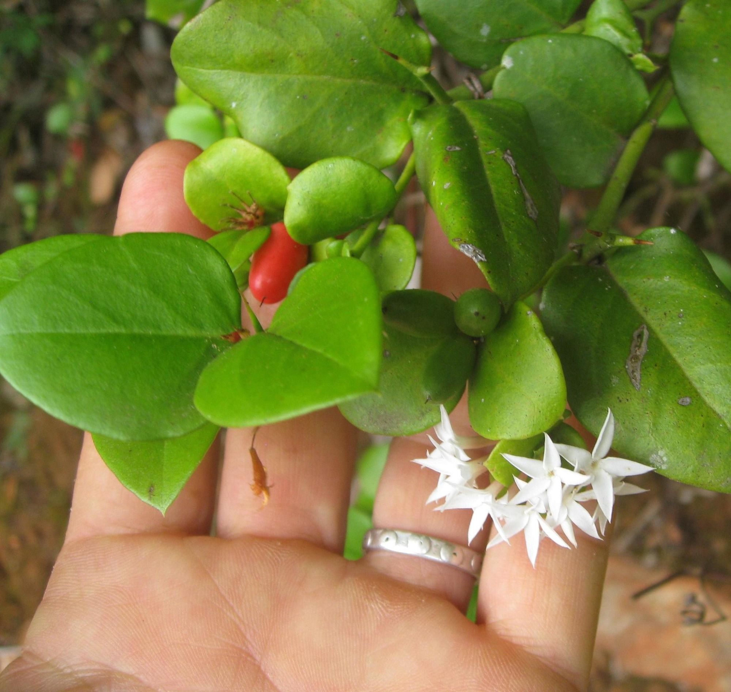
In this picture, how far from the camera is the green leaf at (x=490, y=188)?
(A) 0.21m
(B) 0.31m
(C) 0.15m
(C) 0.15m
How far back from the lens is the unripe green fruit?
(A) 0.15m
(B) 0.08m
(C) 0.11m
(A) 0.15m
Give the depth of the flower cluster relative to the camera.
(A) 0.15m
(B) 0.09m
(A) 0.15m
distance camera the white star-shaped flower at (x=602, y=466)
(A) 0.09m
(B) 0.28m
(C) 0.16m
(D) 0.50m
(C) 0.16m
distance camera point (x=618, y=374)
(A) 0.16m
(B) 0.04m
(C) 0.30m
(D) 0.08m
(A) 0.16m
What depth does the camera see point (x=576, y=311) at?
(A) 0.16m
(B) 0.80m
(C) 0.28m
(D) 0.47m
(A) 0.16m
